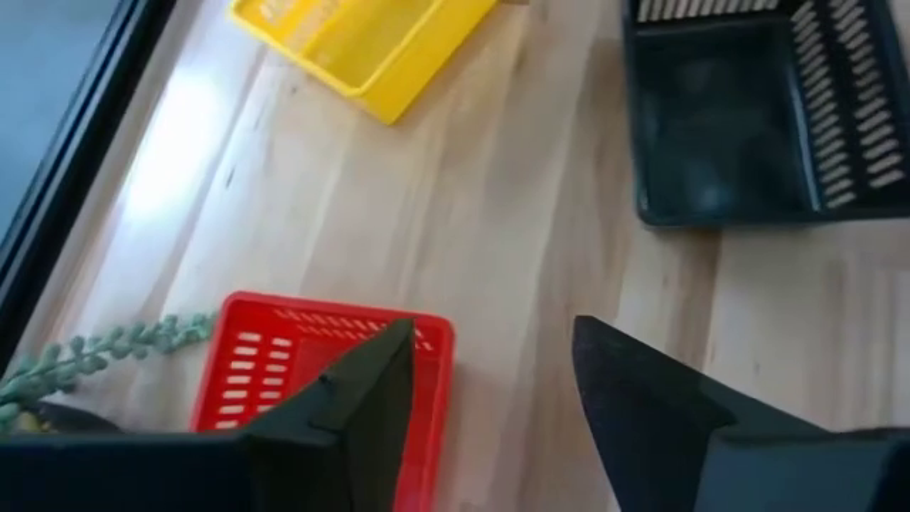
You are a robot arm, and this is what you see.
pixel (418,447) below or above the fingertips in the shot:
below
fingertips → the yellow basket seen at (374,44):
0.273 m
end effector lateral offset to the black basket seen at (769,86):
0.165 m to the right
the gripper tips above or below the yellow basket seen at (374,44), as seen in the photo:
below
